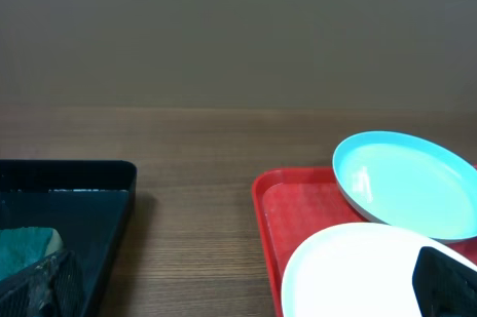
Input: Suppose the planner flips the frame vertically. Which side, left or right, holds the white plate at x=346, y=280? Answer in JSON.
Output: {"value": "right"}
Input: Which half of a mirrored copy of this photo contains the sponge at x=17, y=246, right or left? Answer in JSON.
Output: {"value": "right"}
